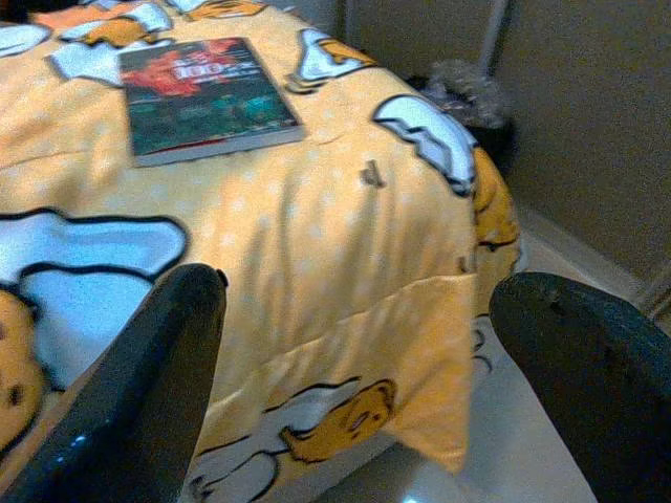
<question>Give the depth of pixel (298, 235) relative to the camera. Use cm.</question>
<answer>32.9 centimetres.</answer>
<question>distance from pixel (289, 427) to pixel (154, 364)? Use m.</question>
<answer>0.371 metres.</answer>
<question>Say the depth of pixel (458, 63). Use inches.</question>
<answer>43.7 inches.</answer>
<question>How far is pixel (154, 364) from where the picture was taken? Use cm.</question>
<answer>6.4 centimetres.</answer>
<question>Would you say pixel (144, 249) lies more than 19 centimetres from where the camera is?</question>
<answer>Yes.</answer>
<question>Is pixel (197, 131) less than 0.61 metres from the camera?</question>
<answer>Yes.</answer>
